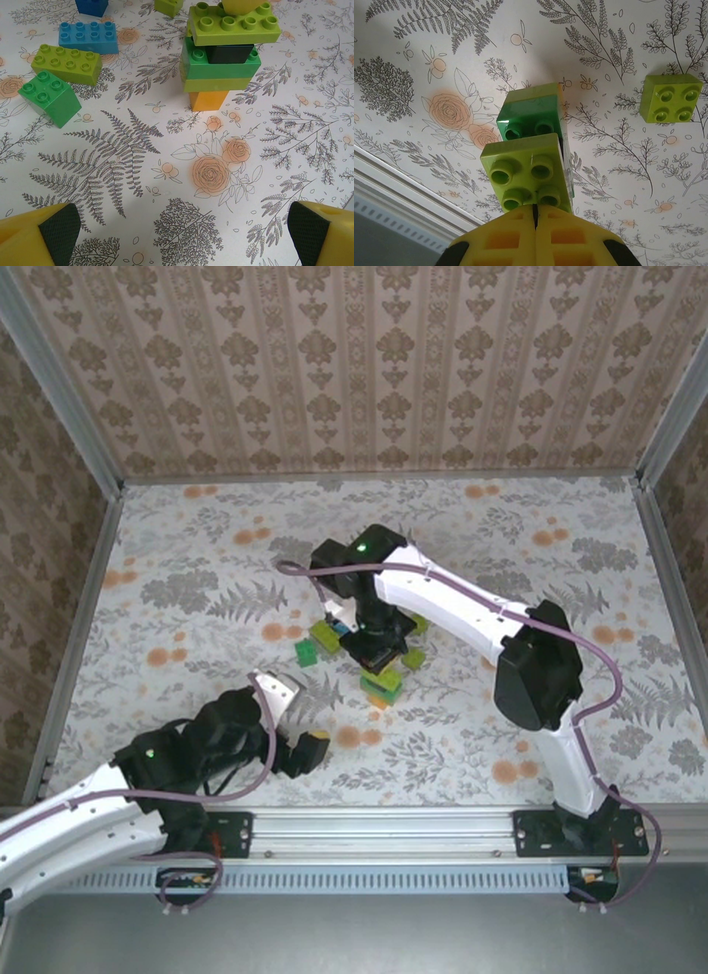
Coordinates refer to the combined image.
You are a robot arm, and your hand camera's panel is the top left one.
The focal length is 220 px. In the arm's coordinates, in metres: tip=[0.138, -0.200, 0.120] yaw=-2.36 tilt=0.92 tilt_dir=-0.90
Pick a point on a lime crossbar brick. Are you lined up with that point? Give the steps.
Lime crossbar brick: pixel (232, 24)
Spot straight below the gripper: (165, 226)
Offset right in the image ≈ 0.036 m
Offset up in the image ≈ 0.121 m
Image right, in the arm's axes = (cos(yaw), sin(yaw)) = (cos(-2.36), sin(-2.36)) = (-0.710, -0.704)
Image up, in the arm's axes = (-sin(yaw), cos(yaw)) = (0.704, -0.710)
Move = offset right * image right + offset up * image up = 0.036 * (-0.710, -0.704) + 0.121 * (0.704, -0.710) = (0.060, -0.111) m
Target = tip + move = (0.138, -0.200) + (0.060, -0.111) = (0.198, -0.311) m
Distance to move = sqrt(0.060^2 + (-0.111)^2) = 0.126 m
Lined up (within 0.02 m)? 0.126 >= 0.02, so no
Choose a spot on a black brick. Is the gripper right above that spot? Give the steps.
Black brick: pixel (229, 54)
Spot straight below the gripper: (165, 226)
Offset right in the image ≈ 0.041 m
Offset up in the image ≈ 0.118 m
Image right, in the arm's axes = (cos(yaw), sin(yaw)) = (cos(-2.36), sin(-2.36)) = (-0.710, -0.704)
Image up, in the arm's axes = (-sin(yaw), cos(yaw)) = (0.704, -0.710)
Move = offset right * image right + offset up * image up = 0.041 * (-0.710, -0.704) + 0.118 * (0.704, -0.710) = (0.054, -0.113) m
Target = tip + move = (0.138, -0.200) + (0.054, -0.113) = (0.192, -0.313) m
Distance to move = sqrt(0.054^2 + (-0.113)^2) = 0.125 m
Lined up (within 0.02 m)? 0.125 >= 0.02, so no
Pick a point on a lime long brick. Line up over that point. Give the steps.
Lime long brick: pixel (66, 63)
Spot straight below the gripper: (165, 226)
Offset right in the image ≈ -0.109 m
Offset up in the image ≈ 0.154 m
Image right, in the arm's axes = (cos(yaw), sin(yaw)) = (cos(-2.36), sin(-2.36)) = (-0.710, -0.704)
Image up, in the arm's axes = (-sin(yaw), cos(yaw)) = (0.704, -0.710)
Move = offset right * image right + offset up * image up = -0.109 * (-0.710, -0.704) + 0.154 * (0.704, -0.710) = (0.186, -0.033) m
Target = tip + move = (0.138, -0.200) + (0.186, -0.033) = (0.324, -0.233) m
Distance to move = sqrt(0.186^2 + (-0.033)^2) = 0.189 m
Lined up before moving (within 0.02 m)? 0.189 >= 0.02, so no
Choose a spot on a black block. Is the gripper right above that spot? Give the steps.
Black block: pixel (220, 61)
Spot straight below the gripper: (165, 226)
Offset right in the image ≈ 0.036 m
Offset up in the image ≈ 0.118 m
Image right, in the arm's axes = (cos(yaw), sin(yaw)) = (cos(-2.36), sin(-2.36)) = (-0.710, -0.704)
Image up, in the arm's axes = (-sin(yaw), cos(yaw)) = (0.704, -0.710)
Move = offset right * image right + offset up * image up = 0.036 * (-0.710, -0.704) + 0.118 * (0.704, -0.710) = (0.058, -0.109) m
Target = tip + move = (0.138, -0.200) + (0.058, -0.109) = (0.196, -0.309) m
Distance to move = sqrt(0.058^2 + (-0.109)^2) = 0.123 m
Lined up (within 0.02 m)? 0.123 >= 0.02, so no
